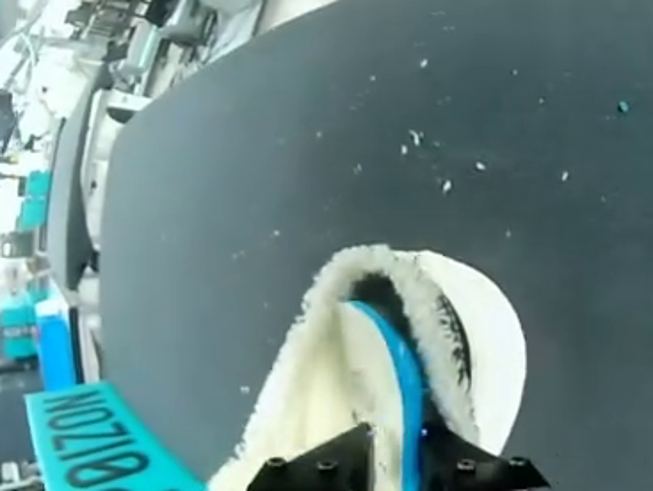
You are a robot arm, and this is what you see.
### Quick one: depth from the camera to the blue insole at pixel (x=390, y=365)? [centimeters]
10.1 cm.

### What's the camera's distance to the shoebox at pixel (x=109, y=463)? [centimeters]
29.9 cm.

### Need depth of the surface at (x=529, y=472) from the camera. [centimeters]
6.8 cm.

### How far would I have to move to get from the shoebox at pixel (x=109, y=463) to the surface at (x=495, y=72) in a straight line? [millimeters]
450 mm.

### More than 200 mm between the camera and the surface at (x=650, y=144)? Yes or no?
No.

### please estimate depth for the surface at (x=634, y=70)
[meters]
0.092 m.

